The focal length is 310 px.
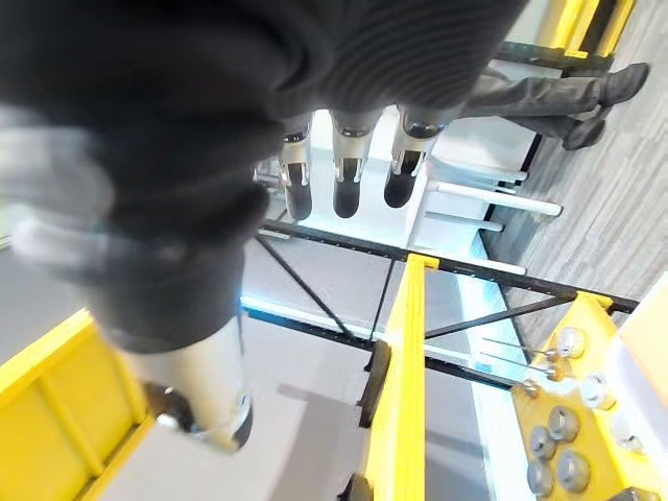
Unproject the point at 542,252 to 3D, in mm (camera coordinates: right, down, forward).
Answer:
(1016, -50, 1486)

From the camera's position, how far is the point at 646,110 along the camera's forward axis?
0.990 meters

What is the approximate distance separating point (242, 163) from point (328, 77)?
0.079 ft

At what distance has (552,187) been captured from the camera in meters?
1.528

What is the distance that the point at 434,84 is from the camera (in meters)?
0.071

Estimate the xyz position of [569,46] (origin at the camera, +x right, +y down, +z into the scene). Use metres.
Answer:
(1.061, -0.940, 1.361)

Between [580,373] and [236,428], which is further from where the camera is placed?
[580,373]

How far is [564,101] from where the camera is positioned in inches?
47.81

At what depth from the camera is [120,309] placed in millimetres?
67

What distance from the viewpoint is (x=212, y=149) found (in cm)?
5.6

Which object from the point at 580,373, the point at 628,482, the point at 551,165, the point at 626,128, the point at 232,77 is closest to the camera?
the point at 232,77

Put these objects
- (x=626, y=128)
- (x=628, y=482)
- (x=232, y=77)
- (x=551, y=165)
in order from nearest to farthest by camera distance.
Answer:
(x=232, y=77), (x=628, y=482), (x=626, y=128), (x=551, y=165)

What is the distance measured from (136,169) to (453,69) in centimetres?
6.5

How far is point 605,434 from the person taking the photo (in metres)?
0.626

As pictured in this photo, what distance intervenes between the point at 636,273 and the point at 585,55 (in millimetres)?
1032

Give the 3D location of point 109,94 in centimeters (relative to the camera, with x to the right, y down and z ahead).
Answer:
(-3.0, -2.3, 4.4)

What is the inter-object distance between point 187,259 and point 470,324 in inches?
41.47

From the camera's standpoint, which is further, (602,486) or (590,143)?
(590,143)

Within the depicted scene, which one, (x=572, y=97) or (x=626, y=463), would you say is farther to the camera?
(x=572, y=97)

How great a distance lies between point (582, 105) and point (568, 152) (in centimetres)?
29.9

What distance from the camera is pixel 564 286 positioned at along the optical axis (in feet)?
2.959

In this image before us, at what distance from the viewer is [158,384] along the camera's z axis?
0.084 meters

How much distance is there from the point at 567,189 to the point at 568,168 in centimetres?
11.2
